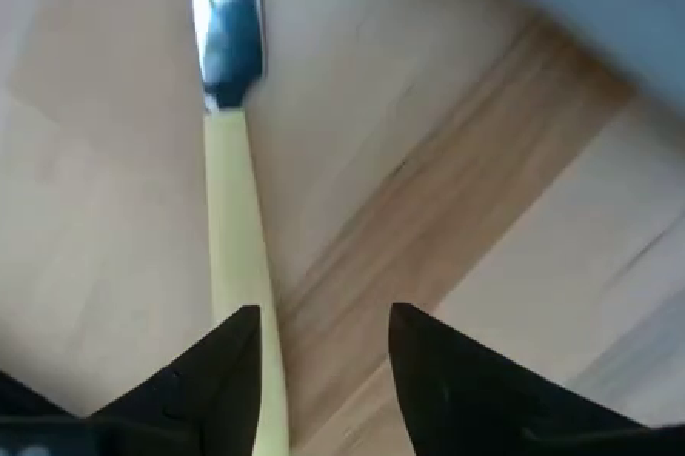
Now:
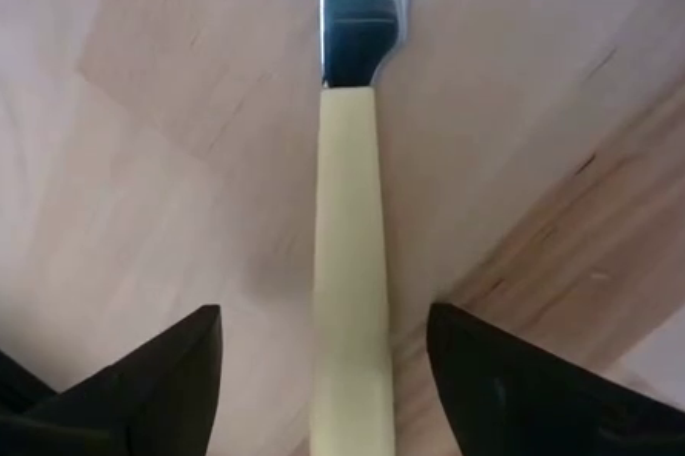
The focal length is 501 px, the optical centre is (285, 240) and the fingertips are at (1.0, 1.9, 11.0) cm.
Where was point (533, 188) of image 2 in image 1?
[366, 185]
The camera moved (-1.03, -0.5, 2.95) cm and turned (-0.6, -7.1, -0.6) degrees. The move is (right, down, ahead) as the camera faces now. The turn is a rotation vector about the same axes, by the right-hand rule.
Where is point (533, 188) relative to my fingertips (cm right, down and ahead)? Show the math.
In image 1: (366, 185)
Lens distortion: small
Corrected for the turn = (366, 185) rotated by (0.6, 7.1, 0.6) degrees = (432, 179)
Disparity in x = 432 - 533 = -101 px
Pixels from centre = 432 - 285 = 147 px
Depth = (focal length * move right - pixels from centre * move ahead) / disparity = (501 * (-1.03) - 147 * 2.95) / (-101) = (-516.03 - 433.65) / (-101) = -949.68 / (-101) = 9.4 cm
Right of the camera = (x - centre x) * depth / focal length = (533 - 285) * 9.4 / 501 = 4.7 cm
Down from the camera = (y - centre y) * depth / focal length = (188 - 240) * 9.4 / 501 = -1.0 cm
From the fingertips = (right, down, depth) - fingertips = (4.7, -1.0, 9.4) - (1.0, 1.9, 11.0) = (3.7, -2.9, -1.6) cm
Between the fingers? no
